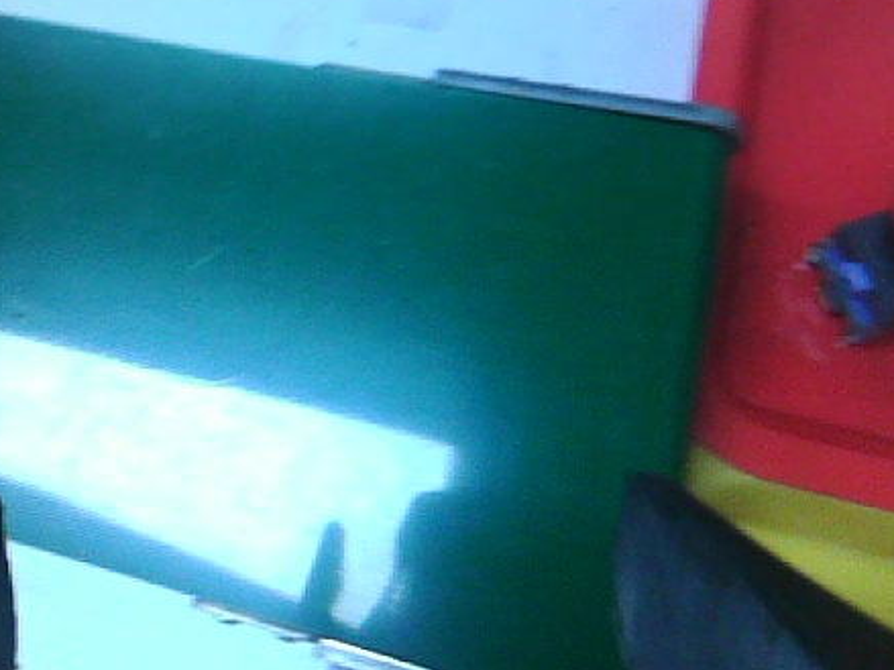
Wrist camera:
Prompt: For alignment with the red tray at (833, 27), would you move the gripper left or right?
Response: Right.

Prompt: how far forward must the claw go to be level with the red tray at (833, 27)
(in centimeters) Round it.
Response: 24 cm.

